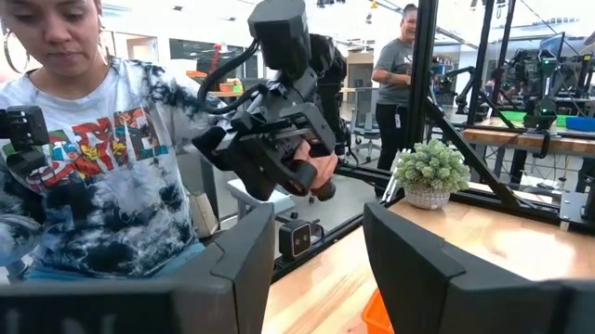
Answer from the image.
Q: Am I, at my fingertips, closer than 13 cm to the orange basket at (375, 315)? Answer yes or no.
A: no
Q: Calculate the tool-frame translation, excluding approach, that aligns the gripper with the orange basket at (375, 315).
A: right by 7.2 cm and down by 19.6 cm
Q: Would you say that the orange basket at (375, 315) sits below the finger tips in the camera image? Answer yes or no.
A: yes
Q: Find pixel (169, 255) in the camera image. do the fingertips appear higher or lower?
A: higher
